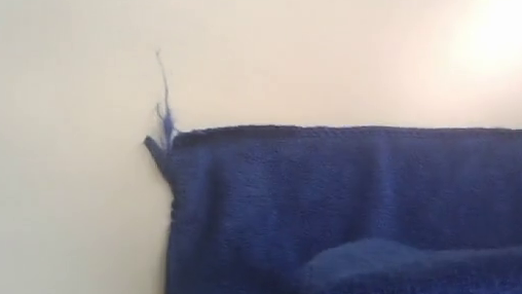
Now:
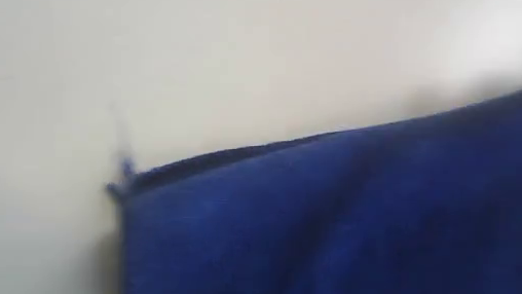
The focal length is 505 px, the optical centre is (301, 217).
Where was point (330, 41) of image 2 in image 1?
[367, 9]
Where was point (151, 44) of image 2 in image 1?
out of view
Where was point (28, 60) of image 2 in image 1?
out of view
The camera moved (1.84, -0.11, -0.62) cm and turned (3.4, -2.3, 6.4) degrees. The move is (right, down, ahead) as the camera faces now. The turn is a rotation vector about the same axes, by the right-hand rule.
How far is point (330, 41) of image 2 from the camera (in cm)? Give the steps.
Match in image 1: (367, 9)
Lens distortion: small
Corrected for the turn = (367, 9) rotated by (-3.4, 2.3, -6.4) degrees = (364, 35)
Shift in x = 364 - 330 = 34 px
Pixels from centre = 364 - 301 = 63 px
Depth = (focal length * move right - pixels from centre * move ahead) / shift = (505 * 1.84 - 63 * (-0.62)) / 34 = (929.2 - (-39.06)) / 34 = 968.26 / 34 = 28.5 cm
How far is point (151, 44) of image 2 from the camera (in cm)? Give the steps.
Match in image 1: out of view, so can't triangulate
Depth ~ 26.7 cm
